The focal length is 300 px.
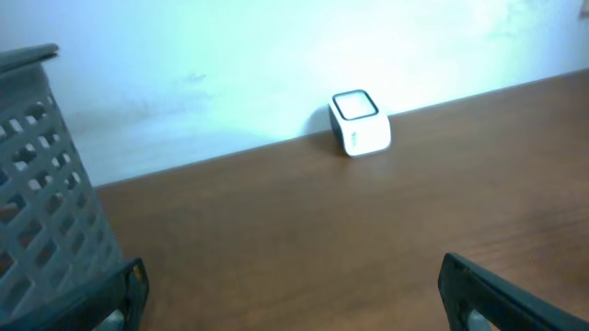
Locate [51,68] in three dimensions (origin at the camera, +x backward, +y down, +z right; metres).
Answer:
(-0.514, -0.171, -0.426)

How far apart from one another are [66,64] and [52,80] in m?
0.040

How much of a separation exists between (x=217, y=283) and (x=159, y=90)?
0.392 m

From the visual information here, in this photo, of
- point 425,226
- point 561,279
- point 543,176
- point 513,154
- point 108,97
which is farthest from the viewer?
point 108,97

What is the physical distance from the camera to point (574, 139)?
1.665 feet

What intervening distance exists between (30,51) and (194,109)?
0.377 m

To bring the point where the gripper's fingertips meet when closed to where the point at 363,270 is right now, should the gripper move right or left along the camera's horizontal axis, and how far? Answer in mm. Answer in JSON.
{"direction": "right", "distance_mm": 79}

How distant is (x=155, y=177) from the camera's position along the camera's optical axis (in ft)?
2.025

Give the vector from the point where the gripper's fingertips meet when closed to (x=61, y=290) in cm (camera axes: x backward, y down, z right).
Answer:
(-14.4, 6.7, -18.9)

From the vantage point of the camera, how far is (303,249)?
38.8cm

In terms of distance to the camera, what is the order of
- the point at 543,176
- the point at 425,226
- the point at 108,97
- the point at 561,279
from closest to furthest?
the point at 561,279, the point at 425,226, the point at 543,176, the point at 108,97

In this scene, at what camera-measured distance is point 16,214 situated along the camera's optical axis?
207 millimetres

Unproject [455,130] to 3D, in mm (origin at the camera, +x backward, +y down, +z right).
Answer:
(-598, -73, 321)

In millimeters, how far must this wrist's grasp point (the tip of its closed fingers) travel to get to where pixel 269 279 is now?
282

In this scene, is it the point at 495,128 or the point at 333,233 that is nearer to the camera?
the point at 333,233

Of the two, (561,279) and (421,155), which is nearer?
(561,279)

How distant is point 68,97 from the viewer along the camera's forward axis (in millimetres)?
541

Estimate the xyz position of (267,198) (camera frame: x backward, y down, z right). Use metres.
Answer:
(-0.498, 0.053, -0.047)

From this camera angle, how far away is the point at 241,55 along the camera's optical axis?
572 mm

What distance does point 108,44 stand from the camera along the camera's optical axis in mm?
516

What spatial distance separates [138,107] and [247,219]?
0.324m

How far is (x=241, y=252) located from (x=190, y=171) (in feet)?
0.923

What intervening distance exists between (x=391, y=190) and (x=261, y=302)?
257 mm

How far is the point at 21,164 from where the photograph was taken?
0.748 ft

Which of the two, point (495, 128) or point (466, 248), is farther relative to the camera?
point (495, 128)

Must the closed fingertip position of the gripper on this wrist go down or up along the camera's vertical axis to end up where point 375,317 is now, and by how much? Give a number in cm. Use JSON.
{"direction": "down", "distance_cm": 11.8}

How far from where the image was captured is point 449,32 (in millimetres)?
640
